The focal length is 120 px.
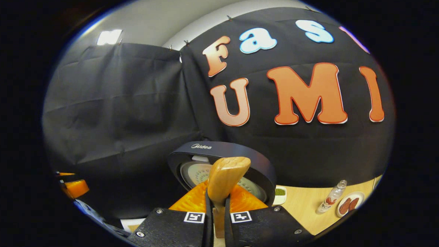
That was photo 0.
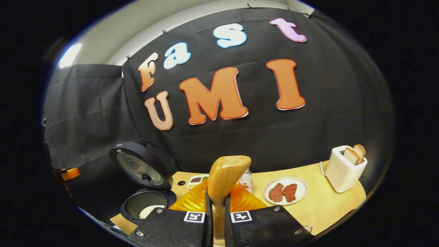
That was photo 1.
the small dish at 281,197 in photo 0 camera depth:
383 mm
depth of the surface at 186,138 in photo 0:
1010 mm
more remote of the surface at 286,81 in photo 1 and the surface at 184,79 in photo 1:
The surface at 184,79 in photo 1
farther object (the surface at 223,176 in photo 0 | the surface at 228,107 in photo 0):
The surface at 228,107 in photo 0
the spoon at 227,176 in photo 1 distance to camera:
87 mm
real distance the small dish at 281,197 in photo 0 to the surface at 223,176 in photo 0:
528 mm
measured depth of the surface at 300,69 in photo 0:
398 mm
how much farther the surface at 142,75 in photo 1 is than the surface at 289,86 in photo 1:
314 mm
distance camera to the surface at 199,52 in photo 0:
828 mm
